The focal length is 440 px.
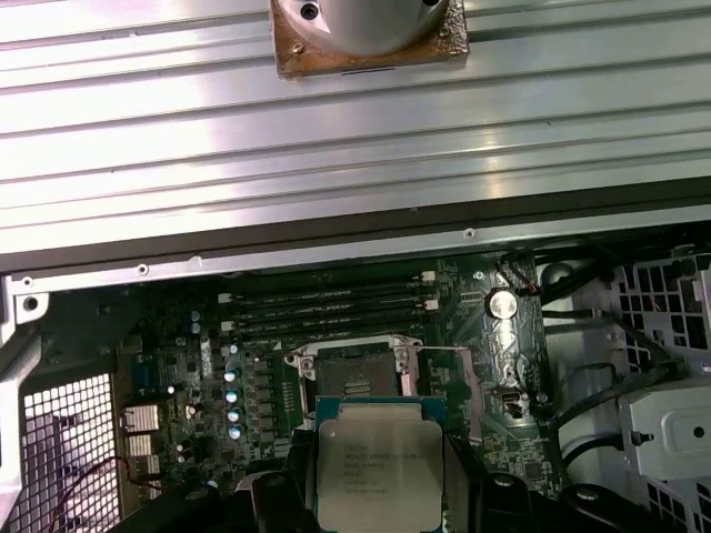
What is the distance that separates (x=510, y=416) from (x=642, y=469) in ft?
0.308

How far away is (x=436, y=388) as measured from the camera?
1.064ft

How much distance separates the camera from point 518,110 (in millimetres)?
361

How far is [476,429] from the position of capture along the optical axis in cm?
32.2

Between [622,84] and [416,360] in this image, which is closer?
[416,360]

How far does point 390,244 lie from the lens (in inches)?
7.15

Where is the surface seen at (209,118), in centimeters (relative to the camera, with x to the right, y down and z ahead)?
(-12.2, -12.8, 36.4)

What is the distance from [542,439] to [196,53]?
16.25 inches

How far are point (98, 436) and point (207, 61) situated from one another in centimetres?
29.8

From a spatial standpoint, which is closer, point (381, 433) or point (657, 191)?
point (381, 433)

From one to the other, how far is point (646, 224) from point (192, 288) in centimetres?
28.8

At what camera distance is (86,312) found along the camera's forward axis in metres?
0.230

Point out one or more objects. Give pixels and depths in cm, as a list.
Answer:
- cpu cover (454, 383): 32.4 cm

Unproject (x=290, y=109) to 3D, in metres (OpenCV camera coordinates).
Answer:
(-0.054, -0.135, 0.364)

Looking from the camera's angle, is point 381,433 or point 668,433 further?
point 668,433

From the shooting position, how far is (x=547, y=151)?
358mm

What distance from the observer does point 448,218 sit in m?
0.182

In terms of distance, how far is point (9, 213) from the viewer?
0.359 m
